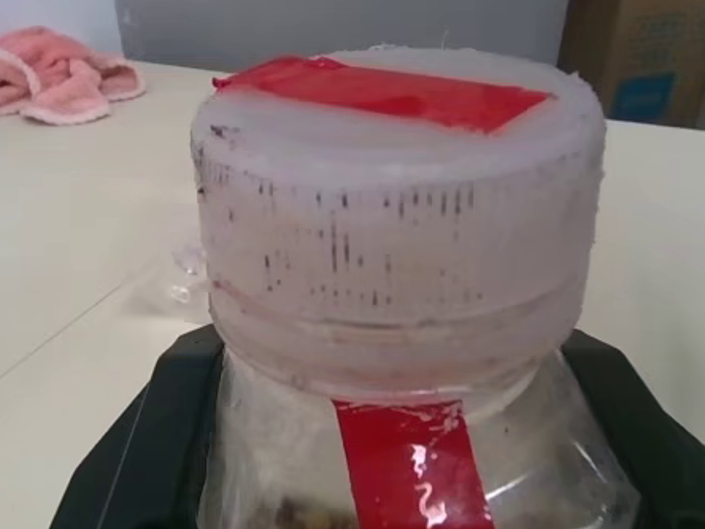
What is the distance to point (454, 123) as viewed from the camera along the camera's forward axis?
6.1 cm

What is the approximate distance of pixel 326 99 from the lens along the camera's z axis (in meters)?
0.07

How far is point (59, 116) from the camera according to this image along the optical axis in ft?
2.07

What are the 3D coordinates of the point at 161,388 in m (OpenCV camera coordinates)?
(-0.021, 0.014, 0.070)

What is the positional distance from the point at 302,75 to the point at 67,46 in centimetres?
74.4

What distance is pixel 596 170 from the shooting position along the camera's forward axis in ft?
0.20

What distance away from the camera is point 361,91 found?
0.07 meters

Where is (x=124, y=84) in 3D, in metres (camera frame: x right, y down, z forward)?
(-0.262, -0.207, 0.725)

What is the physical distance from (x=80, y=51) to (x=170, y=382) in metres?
0.75

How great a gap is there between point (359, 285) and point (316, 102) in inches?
0.82

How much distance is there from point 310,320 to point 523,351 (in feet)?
0.07

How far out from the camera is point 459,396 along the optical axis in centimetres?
6.2

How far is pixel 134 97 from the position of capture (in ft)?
2.34

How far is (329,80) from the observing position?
0.233 ft

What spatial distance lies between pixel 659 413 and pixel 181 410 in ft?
0.17

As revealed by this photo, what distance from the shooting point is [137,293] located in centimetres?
35.8

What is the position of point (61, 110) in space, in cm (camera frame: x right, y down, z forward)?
(-29.6, -15.7, 63.7)
